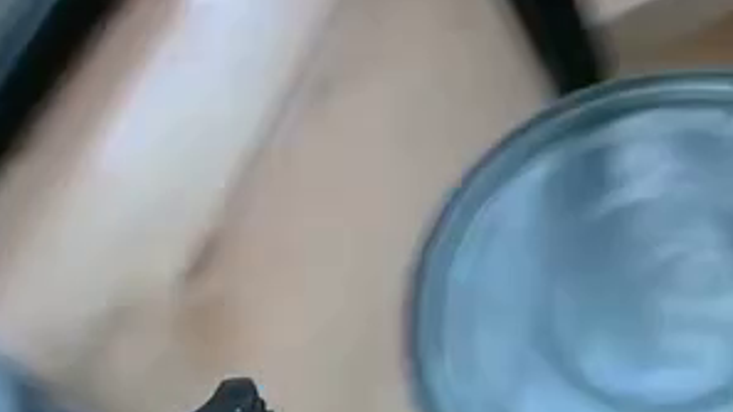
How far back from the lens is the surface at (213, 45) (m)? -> ~0.262 m
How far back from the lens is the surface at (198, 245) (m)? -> ~0.214 m
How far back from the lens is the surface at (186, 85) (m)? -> ~0.256 m
